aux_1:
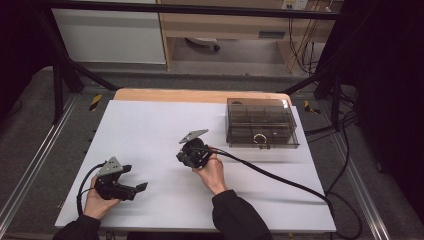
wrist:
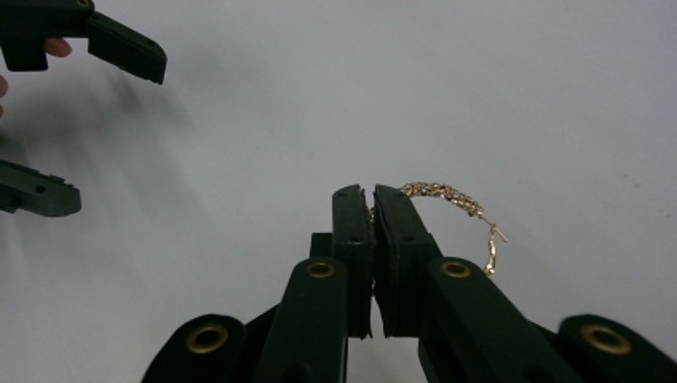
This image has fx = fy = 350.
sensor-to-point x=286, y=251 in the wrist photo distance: 171 mm.
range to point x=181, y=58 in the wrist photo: 249 mm.
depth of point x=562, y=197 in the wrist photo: 169 mm.
